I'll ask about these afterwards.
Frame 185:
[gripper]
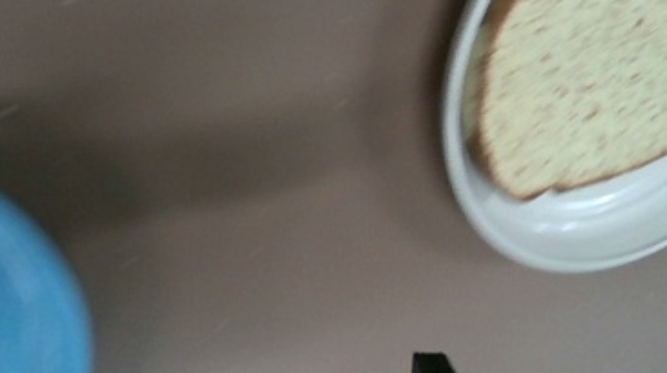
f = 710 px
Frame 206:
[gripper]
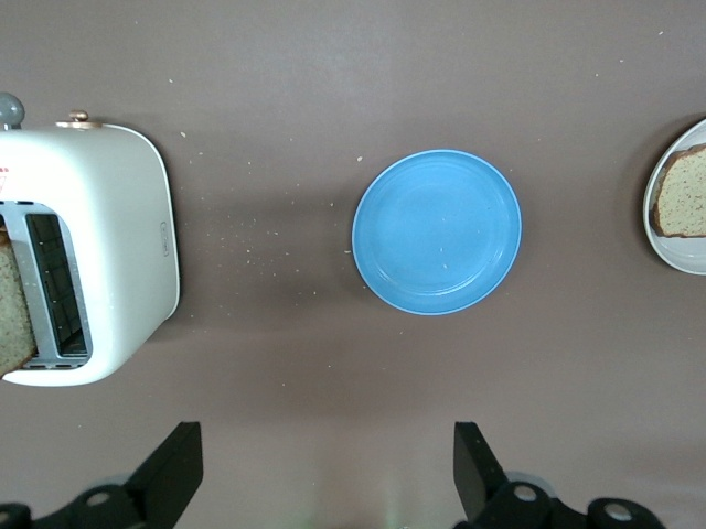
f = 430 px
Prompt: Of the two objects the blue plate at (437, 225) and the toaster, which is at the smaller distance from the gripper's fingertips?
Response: the toaster

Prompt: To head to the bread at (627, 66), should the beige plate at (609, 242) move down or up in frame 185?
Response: up

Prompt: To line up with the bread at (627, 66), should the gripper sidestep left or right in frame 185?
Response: right

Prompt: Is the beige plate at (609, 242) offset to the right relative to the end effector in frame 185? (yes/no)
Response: yes

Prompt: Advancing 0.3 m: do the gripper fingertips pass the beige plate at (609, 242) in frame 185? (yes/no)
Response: yes

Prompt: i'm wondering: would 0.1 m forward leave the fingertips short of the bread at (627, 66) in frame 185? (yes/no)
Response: yes

